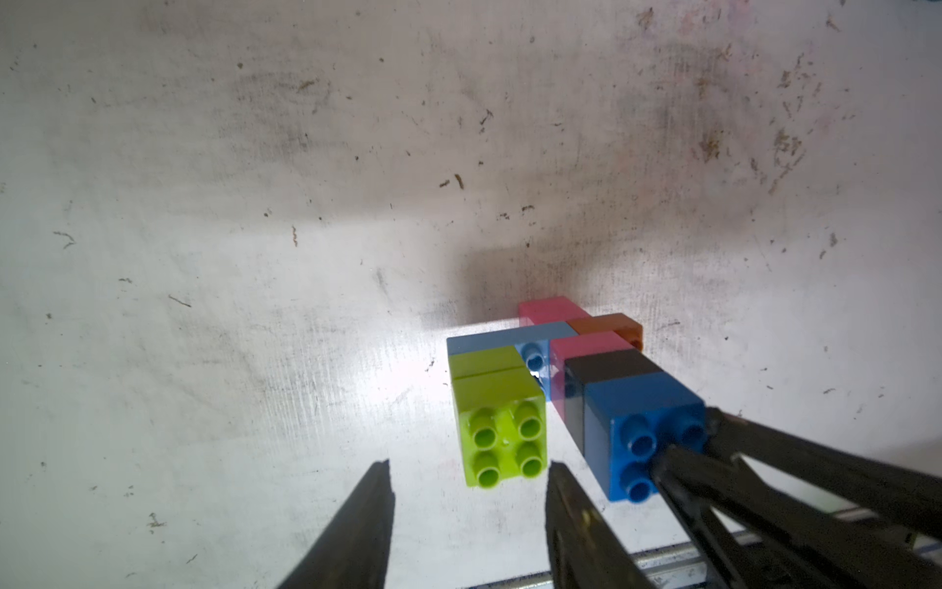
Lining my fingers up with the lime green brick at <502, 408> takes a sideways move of 1.2 centimetres right.
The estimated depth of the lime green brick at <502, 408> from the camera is 11.8 centimetres.
